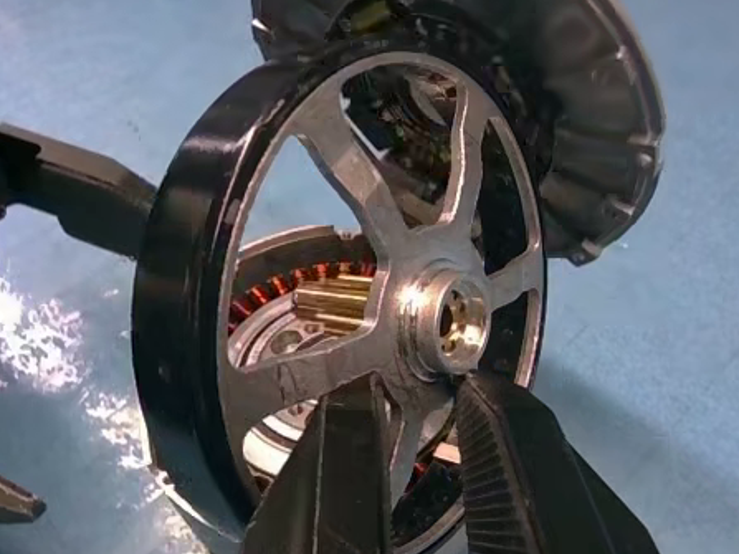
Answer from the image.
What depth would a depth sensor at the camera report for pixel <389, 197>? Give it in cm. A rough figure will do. about 10 centimeters
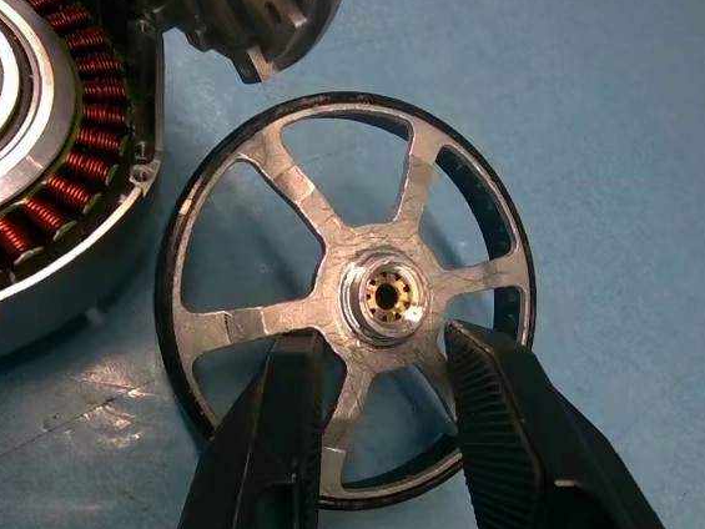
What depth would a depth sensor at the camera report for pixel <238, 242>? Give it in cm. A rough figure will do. about 13 centimeters
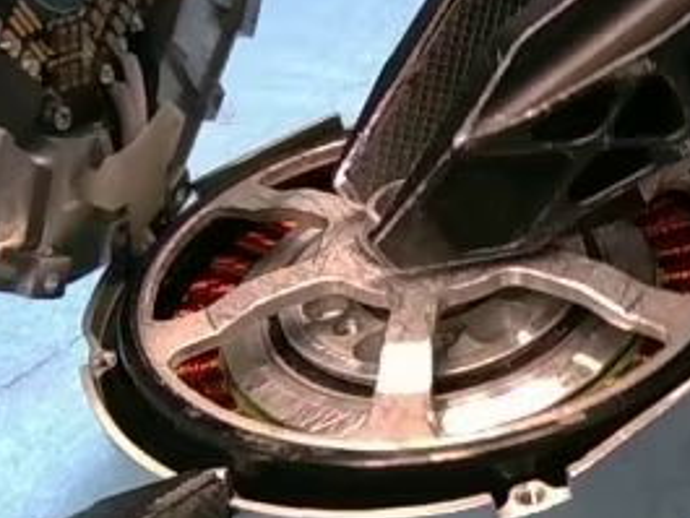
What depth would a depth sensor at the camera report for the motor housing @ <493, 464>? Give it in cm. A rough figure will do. about 11 centimeters
